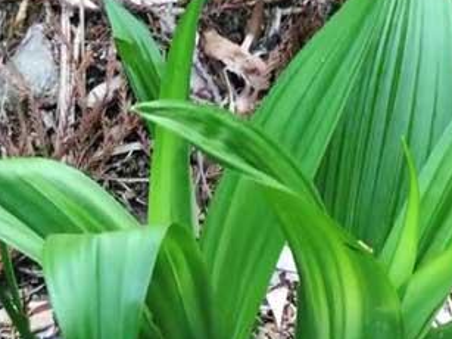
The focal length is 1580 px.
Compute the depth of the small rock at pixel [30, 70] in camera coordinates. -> 1.049 metres.
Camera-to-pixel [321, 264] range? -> 0.681 metres.
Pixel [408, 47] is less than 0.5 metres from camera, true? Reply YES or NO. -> NO.
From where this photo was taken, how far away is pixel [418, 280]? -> 0.706 metres.
